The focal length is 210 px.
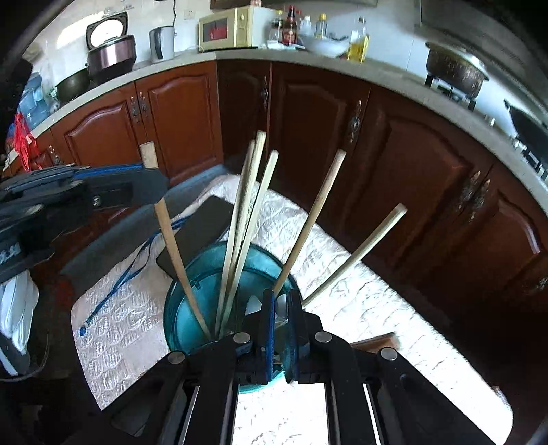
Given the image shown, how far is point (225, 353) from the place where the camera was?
0.070 metres

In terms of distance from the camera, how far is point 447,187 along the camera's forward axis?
0.442 metres

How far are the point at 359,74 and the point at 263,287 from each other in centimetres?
61.1

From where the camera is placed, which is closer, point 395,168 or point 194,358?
point 194,358

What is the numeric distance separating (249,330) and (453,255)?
74.7 cm

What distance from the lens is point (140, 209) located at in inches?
41.11

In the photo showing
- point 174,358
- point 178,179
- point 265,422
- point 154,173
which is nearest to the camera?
point 174,358

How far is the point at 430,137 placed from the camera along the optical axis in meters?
0.404

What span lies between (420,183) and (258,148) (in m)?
0.599

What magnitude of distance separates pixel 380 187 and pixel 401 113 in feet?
0.872

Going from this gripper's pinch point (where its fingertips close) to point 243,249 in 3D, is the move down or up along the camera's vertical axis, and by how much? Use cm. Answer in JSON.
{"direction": "up", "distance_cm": 3.1}

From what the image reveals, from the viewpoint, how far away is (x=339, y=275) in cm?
13.0

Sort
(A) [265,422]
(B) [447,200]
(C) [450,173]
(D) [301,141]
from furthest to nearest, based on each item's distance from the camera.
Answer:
1. (D) [301,141]
2. (B) [447,200]
3. (C) [450,173]
4. (A) [265,422]

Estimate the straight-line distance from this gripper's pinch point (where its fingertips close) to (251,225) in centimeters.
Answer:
6.4

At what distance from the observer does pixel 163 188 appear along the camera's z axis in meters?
0.097

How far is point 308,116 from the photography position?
0.656 metres

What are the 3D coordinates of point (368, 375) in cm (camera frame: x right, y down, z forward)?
(3.3, 4.8, 6.0)

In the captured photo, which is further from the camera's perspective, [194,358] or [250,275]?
[250,275]

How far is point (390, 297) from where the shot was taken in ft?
0.810

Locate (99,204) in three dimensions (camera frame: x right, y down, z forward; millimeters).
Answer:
(-79, -17, 68)

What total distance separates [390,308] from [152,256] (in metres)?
0.378

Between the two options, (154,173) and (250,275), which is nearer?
(154,173)

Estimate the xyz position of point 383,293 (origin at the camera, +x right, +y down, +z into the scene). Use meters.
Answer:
(0.143, 0.068, 0.251)

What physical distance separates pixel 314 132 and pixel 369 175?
253 mm

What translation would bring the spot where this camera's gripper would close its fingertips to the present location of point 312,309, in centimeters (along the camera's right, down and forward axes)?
(4.8, 5.5, 14.8)

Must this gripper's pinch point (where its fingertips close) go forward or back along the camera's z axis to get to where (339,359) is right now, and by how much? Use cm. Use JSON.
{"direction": "back", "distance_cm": 6.4}

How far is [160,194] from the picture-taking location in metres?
0.097
